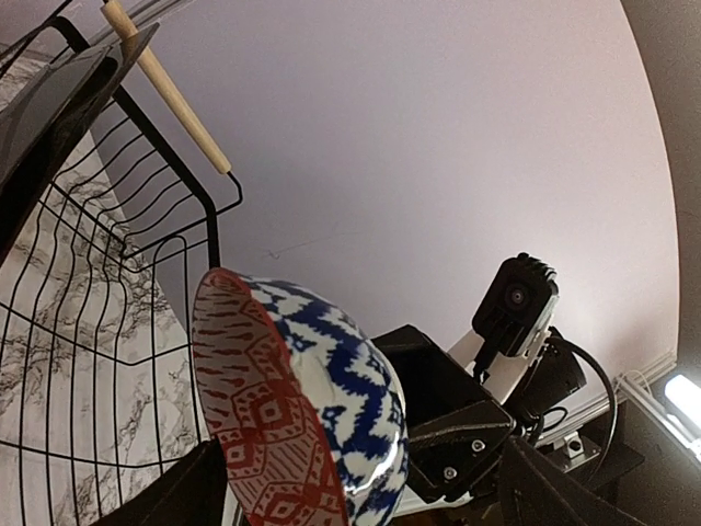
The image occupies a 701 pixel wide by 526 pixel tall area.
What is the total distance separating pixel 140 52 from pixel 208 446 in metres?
0.249

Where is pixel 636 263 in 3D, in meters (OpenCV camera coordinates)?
(0.550, -0.013, 0.586)

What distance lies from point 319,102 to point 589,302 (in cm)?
59.0

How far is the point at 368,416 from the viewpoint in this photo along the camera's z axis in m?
0.081

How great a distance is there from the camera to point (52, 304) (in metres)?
0.291

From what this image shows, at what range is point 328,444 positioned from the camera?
0.235ft

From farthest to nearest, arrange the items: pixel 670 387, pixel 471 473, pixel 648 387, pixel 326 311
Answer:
pixel 648 387, pixel 670 387, pixel 471 473, pixel 326 311

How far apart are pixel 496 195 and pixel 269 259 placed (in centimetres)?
36.6

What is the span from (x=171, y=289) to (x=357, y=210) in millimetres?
313

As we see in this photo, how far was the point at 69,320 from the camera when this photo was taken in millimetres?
310

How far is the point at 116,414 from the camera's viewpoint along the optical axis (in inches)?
12.75

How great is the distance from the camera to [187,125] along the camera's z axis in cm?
35.5

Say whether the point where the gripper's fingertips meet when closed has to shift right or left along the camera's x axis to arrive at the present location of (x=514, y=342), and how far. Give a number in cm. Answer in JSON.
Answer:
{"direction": "right", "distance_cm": 8.7}

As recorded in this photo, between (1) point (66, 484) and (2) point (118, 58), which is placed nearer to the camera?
(2) point (118, 58)

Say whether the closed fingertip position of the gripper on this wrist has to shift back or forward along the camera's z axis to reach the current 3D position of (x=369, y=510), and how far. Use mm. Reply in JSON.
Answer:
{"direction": "back", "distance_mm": 19}

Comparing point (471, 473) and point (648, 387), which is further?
point (648, 387)

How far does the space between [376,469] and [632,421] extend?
892 mm

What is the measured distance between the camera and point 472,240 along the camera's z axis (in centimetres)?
56.2

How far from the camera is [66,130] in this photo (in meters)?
0.135

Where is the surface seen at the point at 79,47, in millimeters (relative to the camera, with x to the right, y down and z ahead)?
(-255, -204, 230)

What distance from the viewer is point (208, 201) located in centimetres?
44.1

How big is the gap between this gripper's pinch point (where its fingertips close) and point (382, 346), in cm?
10.1

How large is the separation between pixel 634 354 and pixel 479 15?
2.445 feet

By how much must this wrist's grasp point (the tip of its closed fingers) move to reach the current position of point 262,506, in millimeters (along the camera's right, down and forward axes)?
(-35, 32, 19)

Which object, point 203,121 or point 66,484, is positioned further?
point 203,121

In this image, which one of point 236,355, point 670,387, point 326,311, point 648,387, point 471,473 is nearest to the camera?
point 326,311

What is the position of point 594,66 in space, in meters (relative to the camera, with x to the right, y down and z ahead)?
(0.408, -0.351, 0.480)
